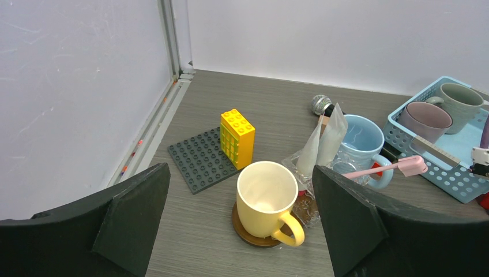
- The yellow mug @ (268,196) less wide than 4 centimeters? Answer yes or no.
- no
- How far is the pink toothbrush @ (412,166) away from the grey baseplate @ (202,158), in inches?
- 13.9 inches
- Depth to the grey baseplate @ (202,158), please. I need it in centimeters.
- 50.4 centimeters
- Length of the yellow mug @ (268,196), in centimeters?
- 11.4 centimeters
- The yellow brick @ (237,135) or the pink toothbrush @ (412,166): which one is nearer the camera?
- the pink toothbrush
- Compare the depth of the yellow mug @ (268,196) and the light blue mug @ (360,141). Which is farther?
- the light blue mug
